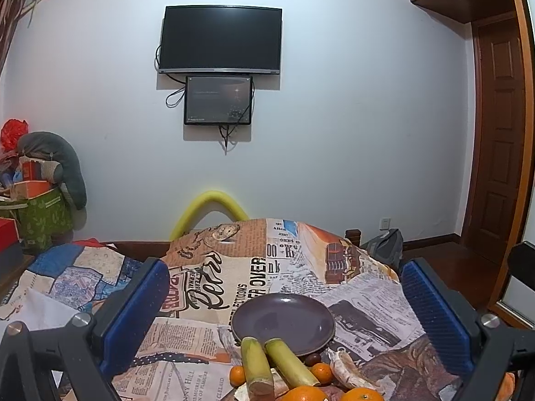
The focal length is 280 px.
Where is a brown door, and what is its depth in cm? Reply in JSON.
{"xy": [498, 141], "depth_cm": 178.2}
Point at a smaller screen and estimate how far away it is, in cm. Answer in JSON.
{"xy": [217, 100], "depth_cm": 153.3}
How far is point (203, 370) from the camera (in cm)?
34.9
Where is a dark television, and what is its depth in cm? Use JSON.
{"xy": [221, 39], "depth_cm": 146.4}
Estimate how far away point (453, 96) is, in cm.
200.8
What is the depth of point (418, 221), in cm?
214.9
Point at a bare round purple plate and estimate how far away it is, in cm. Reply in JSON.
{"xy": [283, 318], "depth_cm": 51.0}
